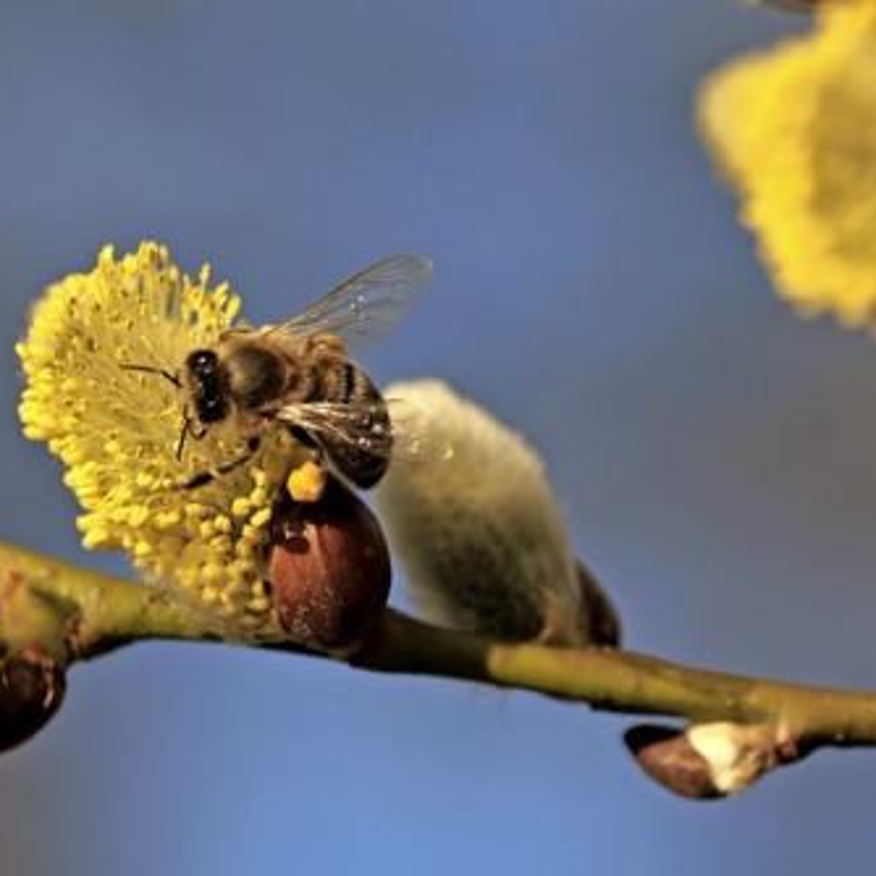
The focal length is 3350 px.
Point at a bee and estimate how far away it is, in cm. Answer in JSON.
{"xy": [305, 376], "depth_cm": 19.0}
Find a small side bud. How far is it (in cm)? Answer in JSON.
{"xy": [486, 531], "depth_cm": 19.8}
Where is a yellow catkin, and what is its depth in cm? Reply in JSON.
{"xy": [150, 426], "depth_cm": 18.2}
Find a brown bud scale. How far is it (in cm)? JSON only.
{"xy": [329, 570], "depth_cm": 17.7}
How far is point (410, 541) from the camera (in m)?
0.200
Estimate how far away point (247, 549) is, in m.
0.180
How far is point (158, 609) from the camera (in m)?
0.183
